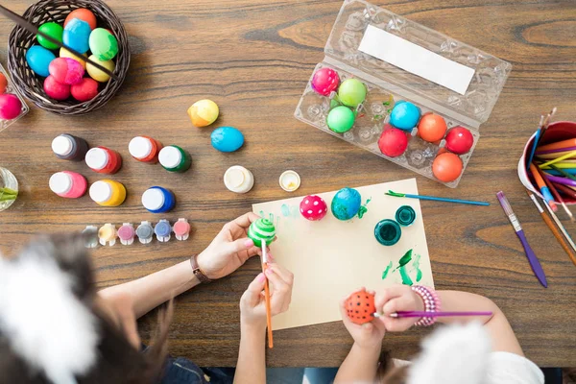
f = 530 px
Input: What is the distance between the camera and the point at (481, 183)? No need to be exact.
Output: about 88 cm
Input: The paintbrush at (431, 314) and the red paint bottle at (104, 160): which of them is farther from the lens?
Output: the red paint bottle
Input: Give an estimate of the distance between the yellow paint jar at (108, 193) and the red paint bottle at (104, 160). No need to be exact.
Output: about 6 cm
